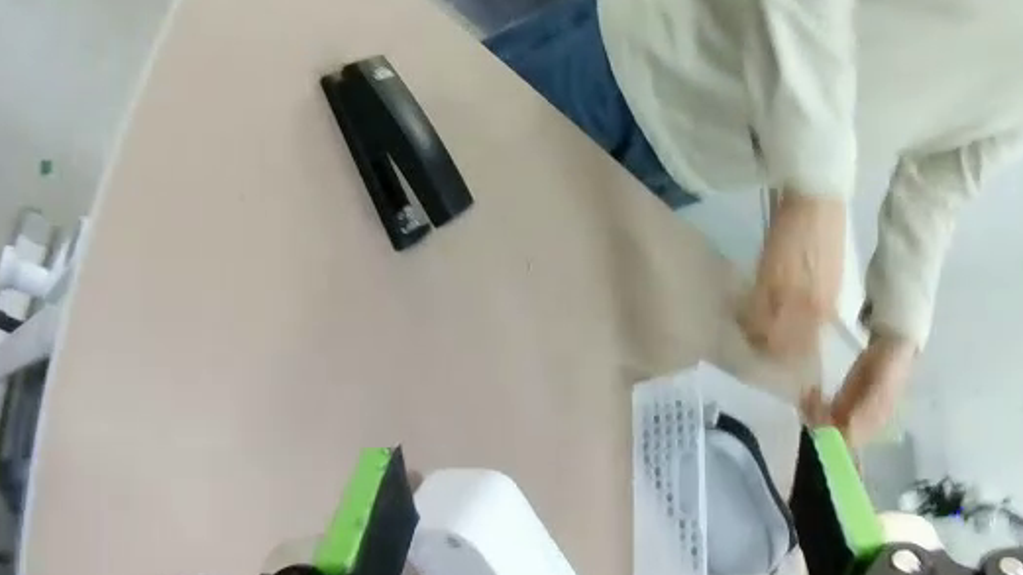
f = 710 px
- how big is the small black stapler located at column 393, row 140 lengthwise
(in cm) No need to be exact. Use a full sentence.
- The longest measurement of the small black stapler located at column 393, row 140 is around 11 centimetres.
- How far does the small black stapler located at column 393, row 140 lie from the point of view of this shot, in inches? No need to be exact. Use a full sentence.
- The small black stapler located at column 393, row 140 has a depth from the camera of 16 inches.
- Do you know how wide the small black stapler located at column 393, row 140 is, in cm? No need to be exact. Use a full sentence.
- The span of the small black stapler located at column 393, row 140 from edge to edge is 5 centimetres.
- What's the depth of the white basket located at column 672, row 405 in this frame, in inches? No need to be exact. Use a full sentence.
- Along the camera's viewing axis, the white basket located at column 672, row 405 is 25 inches out.
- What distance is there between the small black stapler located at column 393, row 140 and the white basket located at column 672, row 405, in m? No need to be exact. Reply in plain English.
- Straight-line distance, the small black stapler located at column 393, row 140 to the white basket located at column 672, row 405: 0.35 metres.
